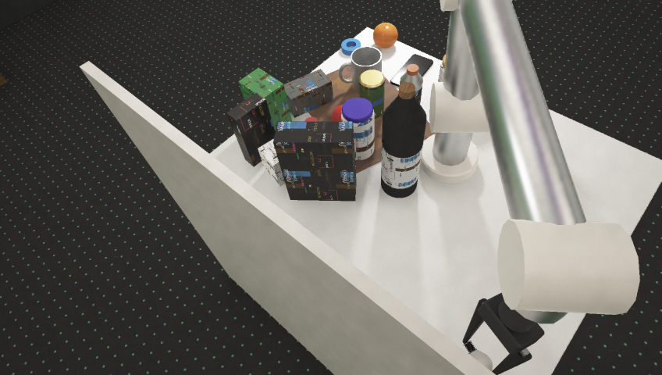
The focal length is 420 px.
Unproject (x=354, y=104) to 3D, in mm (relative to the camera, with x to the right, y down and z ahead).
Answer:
(54, -195, 991)

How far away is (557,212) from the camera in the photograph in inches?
19.54

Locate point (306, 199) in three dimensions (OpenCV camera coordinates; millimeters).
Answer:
(-60, 30, 1032)

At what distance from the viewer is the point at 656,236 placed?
5.053 feet

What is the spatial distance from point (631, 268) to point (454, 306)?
44.5cm

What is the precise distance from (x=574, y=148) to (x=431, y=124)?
1.337ft

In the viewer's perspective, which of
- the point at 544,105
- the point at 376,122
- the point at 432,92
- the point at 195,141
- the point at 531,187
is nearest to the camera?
the point at 531,187

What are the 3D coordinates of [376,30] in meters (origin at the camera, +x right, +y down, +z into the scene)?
(0.139, -0.477, 1.290)

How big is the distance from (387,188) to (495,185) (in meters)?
0.260

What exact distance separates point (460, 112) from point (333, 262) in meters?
0.499

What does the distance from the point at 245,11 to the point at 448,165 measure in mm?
2013

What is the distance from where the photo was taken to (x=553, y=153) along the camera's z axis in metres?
0.538

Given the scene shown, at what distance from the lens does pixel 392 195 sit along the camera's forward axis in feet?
3.337

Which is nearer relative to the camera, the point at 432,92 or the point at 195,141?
the point at 432,92

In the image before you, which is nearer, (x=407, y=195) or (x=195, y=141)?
(x=407, y=195)

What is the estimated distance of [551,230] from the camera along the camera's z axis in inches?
18.94

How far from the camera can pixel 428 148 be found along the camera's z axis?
1052 mm

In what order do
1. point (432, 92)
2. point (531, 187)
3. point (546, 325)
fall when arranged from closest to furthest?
point (531, 187)
point (546, 325)
point (432, 92)

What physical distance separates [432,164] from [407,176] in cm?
10.8

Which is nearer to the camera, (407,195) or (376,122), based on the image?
(407,195)

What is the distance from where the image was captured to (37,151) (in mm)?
2041

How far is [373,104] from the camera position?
3.657 ft

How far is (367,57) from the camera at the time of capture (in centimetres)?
121.0
